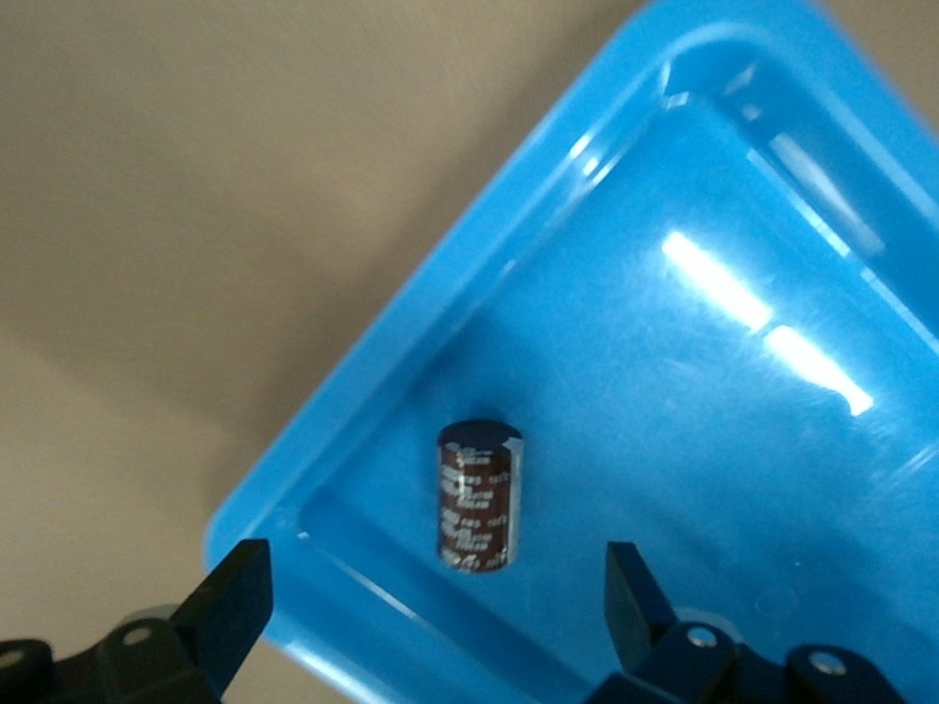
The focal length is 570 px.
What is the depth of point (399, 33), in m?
0.173
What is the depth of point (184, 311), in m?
0.204
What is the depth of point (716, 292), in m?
0.188
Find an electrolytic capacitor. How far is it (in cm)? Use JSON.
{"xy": [480, 495], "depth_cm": 18.5}
